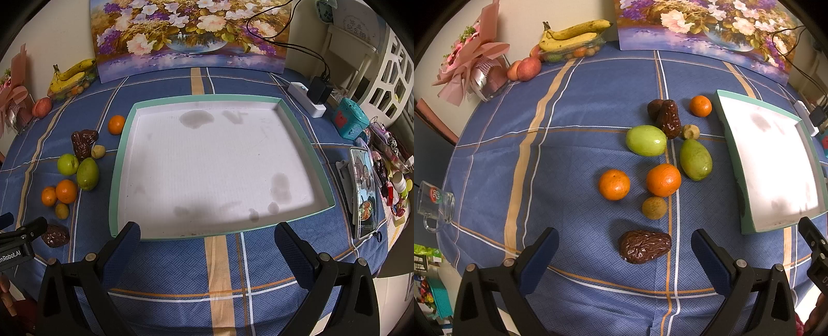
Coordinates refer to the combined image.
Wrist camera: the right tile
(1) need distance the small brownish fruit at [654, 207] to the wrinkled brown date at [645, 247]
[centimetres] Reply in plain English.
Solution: Taking depth into account, the small brownish fruit at [654, 207] and the wrinkled brown date at [645, 247] are 4.2 cm apart.
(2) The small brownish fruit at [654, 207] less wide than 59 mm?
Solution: Yes
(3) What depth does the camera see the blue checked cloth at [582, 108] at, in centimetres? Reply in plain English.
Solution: The camera sees the blue checked cloth at [582, 108] at a depth of 24.5 cm.
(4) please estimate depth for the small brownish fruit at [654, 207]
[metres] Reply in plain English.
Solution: The camera sees the small brownish fruit at [654, 207] at a depth of 0.161 m.
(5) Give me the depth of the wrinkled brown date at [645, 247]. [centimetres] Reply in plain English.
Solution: The wrinkled brown date at [645, 247] appears at a camera distance of 14.4 cm.
